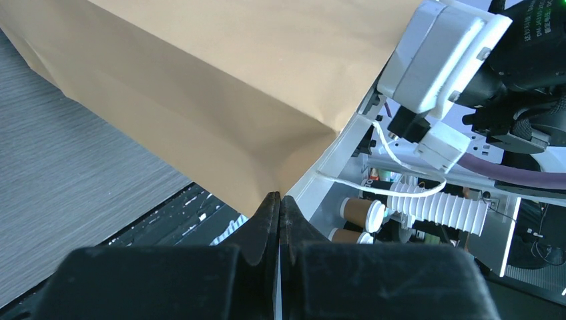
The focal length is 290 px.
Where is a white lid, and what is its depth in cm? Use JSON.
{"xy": [376, 211], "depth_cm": 78.3}
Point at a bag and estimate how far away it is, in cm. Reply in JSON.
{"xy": [230, 80], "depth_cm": 11.2}
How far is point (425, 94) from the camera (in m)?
0.12
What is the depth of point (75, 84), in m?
0.20
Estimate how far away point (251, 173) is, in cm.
14.6
